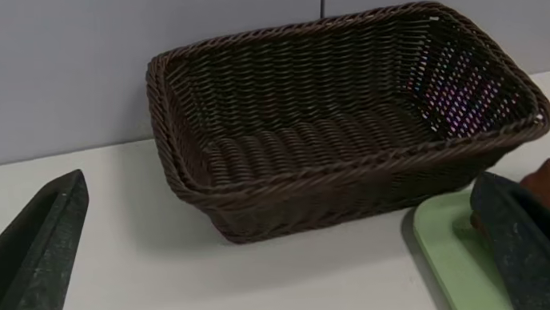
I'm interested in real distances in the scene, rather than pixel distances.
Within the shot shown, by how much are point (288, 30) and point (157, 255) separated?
23.9cm

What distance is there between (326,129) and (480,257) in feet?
0.632

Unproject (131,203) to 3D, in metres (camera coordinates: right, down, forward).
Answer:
(-0.138, 0.046, 0.482)

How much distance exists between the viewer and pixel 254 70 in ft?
1.653

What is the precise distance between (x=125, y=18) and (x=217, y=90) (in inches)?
4.18

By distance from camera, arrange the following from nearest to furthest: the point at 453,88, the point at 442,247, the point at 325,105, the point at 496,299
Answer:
the point at 496,299
the point at 442,247
the point at 453,88
the point at 325,105

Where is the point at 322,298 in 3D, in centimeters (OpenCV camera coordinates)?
(3.7, 11.2, 39.9)

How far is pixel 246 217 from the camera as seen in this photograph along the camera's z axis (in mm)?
401

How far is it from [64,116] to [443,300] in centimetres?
39.1

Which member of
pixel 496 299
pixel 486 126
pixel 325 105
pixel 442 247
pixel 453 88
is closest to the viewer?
pixel 496 299

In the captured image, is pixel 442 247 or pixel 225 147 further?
pixel 225 147

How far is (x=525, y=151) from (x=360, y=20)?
0.201 metres

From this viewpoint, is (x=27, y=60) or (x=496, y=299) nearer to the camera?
(x=496, y=299)

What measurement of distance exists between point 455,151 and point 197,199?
0.602ft

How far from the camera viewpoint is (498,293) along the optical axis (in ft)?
1.294

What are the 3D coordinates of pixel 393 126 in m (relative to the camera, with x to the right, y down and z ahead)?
(0.117, -0.027, 0.530)

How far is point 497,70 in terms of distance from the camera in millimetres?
449

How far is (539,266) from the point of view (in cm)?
9.5

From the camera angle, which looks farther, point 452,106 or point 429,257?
point 452,106

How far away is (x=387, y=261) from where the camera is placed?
16.66 inches

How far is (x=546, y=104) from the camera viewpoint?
1.341ft

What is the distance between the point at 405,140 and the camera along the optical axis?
51.5 cm

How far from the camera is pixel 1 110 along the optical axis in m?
0.493
